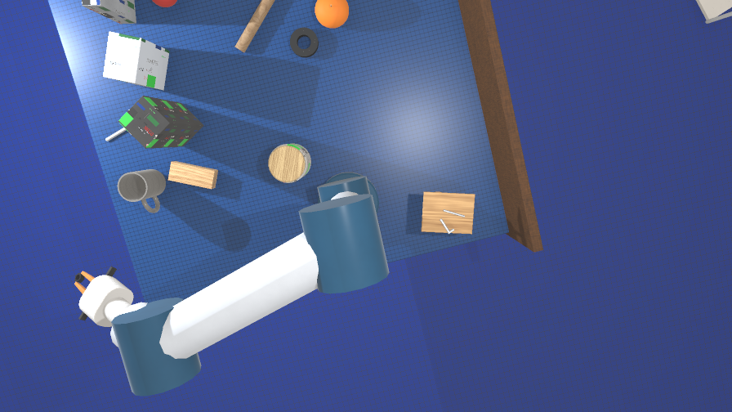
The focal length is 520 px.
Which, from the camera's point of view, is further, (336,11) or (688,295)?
(688,295)

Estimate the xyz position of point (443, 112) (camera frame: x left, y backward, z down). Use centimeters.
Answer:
(-18.2, -122.1, -22.1)

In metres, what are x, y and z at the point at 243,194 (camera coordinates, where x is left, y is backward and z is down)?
(0.294, -1.240, -0.028)

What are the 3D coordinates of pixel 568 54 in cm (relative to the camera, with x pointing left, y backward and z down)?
(-82.5, -211.3, -61.8)

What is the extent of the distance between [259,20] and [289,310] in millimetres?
1384

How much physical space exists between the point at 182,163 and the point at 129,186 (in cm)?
12.7

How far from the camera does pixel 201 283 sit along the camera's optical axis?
1.268 metres

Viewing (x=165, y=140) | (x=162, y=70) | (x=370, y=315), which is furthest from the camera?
(x=370, y=315)

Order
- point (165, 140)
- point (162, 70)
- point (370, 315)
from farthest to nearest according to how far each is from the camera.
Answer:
point (370, 315), point (162, 70), point (165, 140)

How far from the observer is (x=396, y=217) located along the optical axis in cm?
125.2

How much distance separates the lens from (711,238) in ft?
7.287

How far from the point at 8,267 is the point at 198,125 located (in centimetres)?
159.2

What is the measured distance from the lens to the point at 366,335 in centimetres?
225.9

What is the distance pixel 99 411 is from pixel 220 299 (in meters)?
1.960

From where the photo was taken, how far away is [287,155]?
43.76 inches

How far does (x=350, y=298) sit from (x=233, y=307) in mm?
1502

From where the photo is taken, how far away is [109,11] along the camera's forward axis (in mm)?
1075

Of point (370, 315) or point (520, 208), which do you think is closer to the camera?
point (520, 208)

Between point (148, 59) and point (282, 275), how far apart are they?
25.01 inches

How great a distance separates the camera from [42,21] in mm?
2071

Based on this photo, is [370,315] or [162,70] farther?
[370,315]

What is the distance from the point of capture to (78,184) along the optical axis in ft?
7.079

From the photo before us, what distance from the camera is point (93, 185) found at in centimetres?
215.9
